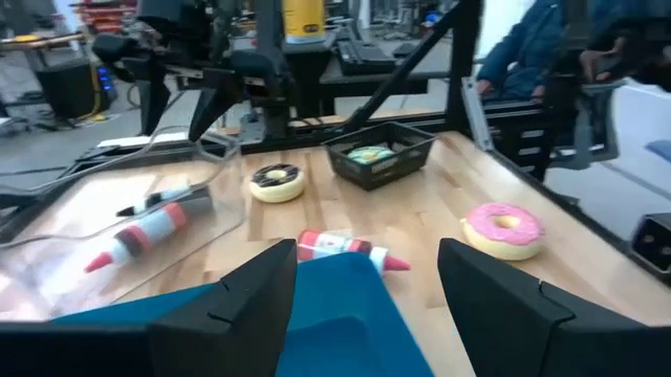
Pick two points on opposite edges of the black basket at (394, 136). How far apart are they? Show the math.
Physical size ≈ 17.0 cm
Opposite edges: (333, 170), (434, 136)
Apparent size = √((434 − 333)² + (170 − 136)²) = 107 px
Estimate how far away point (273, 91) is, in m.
0.381
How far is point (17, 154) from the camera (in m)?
3.106
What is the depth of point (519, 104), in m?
0.757
